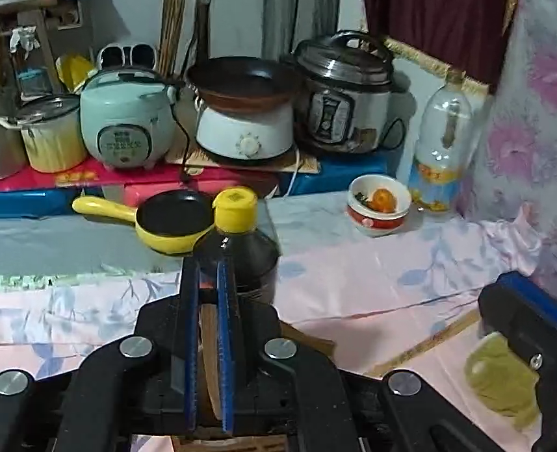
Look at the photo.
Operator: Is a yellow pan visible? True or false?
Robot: True
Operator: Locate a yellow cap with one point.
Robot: 235,211
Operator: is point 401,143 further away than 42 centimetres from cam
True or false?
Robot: True
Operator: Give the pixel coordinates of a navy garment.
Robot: I can't find the navy garment in this picture.
